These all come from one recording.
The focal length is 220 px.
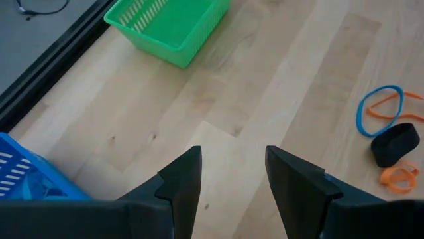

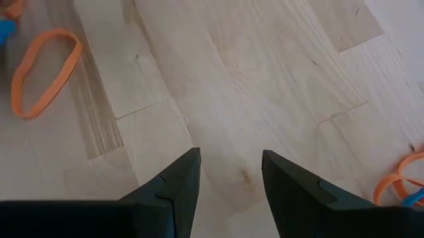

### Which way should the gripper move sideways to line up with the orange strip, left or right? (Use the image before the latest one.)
right

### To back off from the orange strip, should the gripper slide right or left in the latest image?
right

